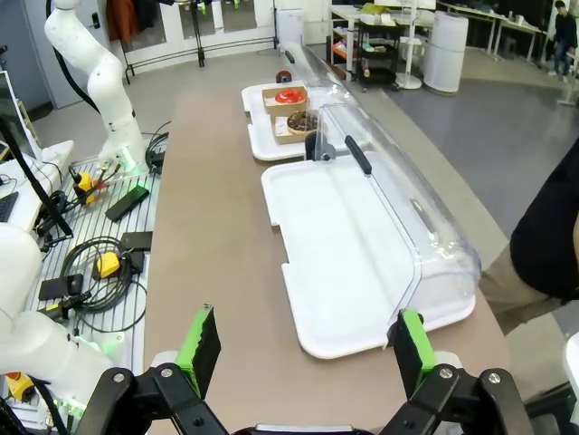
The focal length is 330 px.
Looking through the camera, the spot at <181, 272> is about 23 inches away.
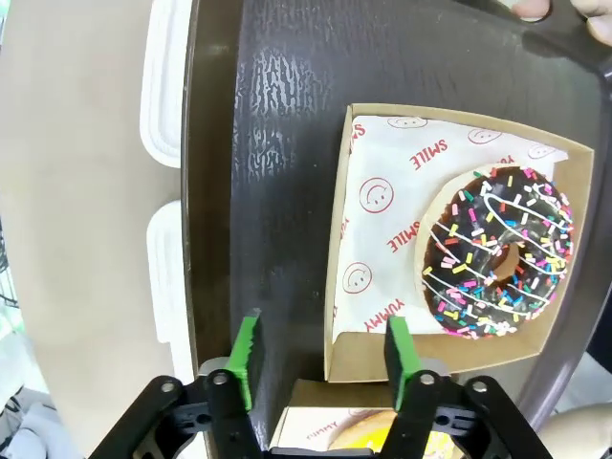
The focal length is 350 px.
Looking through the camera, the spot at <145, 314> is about 16 inches away.
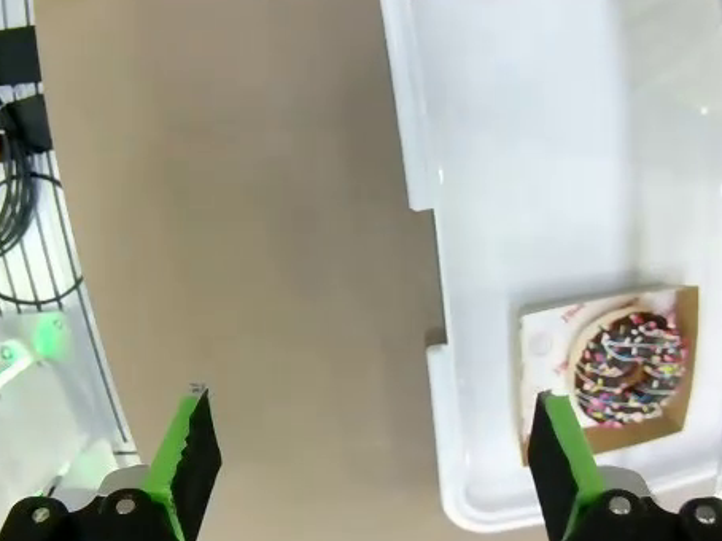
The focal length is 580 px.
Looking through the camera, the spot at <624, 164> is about 15 inches away.
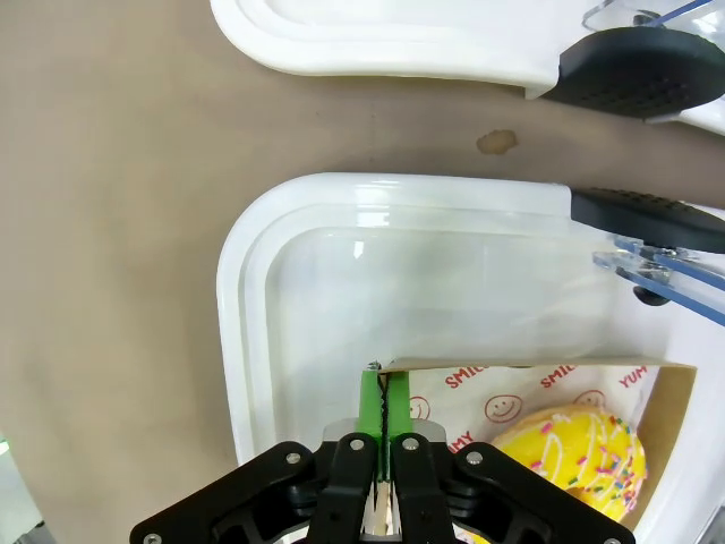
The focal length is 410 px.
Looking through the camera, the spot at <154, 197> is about 7 inches away.
